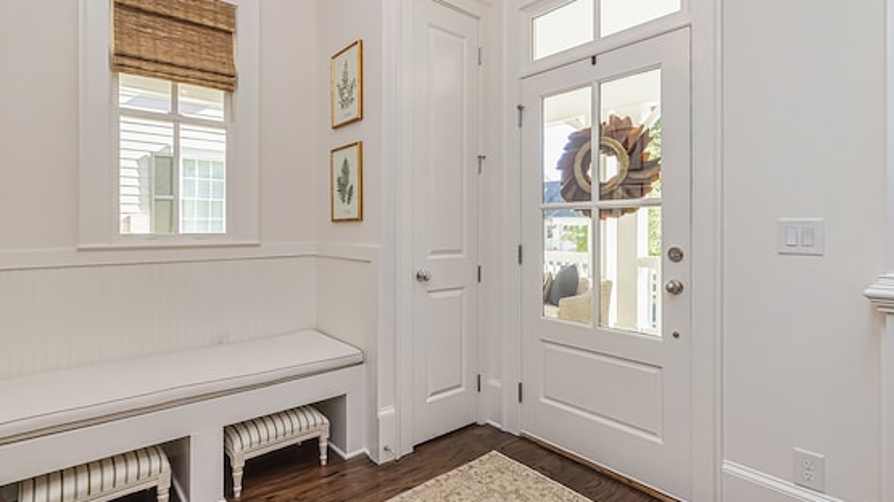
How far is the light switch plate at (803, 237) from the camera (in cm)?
171.5
